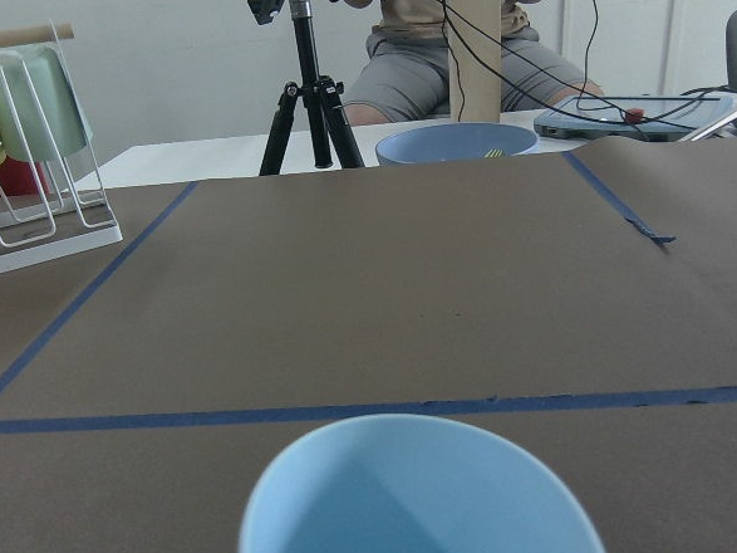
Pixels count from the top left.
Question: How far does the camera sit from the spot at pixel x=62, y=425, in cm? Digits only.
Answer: 28.7

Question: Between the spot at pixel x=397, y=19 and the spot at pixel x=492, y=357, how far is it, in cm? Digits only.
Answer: 142.9

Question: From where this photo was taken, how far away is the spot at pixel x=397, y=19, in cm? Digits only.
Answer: 153.9

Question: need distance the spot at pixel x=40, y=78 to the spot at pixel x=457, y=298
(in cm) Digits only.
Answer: 38.4

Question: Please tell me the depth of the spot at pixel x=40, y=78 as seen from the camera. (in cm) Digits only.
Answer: 47.1

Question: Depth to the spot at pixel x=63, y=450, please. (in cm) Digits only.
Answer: 27.1

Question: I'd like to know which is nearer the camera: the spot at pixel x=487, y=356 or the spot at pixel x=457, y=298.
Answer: spot at pixel x=487, y=356

